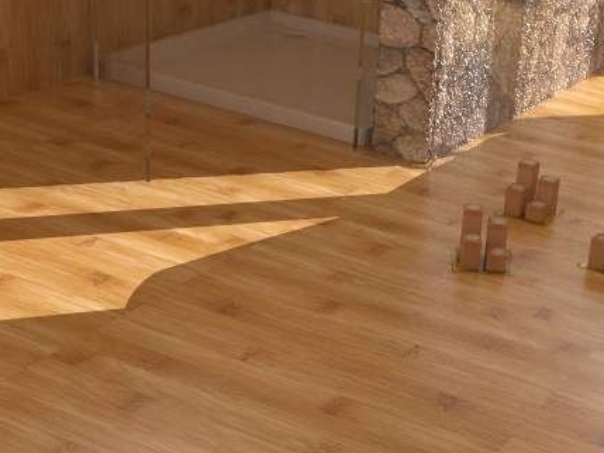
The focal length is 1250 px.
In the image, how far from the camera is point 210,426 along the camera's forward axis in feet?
7.19

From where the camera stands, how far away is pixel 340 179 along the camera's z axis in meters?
3.29

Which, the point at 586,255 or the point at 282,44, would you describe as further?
the point at 282,44

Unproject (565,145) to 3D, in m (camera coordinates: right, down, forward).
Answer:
(0.78, -0.24, 3.63)

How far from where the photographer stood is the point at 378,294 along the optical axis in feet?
8.79

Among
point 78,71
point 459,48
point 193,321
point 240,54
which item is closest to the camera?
point 193,321

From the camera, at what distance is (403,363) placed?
241 cm

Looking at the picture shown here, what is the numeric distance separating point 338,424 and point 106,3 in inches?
71.7

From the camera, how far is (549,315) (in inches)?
103

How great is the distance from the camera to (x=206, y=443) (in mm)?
2141

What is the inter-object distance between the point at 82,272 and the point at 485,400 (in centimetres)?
94

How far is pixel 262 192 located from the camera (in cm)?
319

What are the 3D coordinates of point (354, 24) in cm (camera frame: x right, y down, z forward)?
(19, -74, 457)

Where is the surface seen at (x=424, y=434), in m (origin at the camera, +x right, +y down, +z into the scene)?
(0.21, 0.36, 2.18)

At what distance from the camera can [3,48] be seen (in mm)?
3712

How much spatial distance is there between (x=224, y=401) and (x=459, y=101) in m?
1.44

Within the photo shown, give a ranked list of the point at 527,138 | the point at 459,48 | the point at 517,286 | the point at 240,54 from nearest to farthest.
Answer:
the point at 517,286, the point at 459,48, the point at 527,138, the point at 240,54

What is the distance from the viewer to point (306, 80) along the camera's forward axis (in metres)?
4.04

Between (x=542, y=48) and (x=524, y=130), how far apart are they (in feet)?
0.93

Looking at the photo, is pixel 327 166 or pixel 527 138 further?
pixel 527 138

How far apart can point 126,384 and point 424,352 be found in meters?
0.57

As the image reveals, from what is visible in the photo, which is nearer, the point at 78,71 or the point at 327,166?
the point at 327,166

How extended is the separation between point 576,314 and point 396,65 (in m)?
1.00
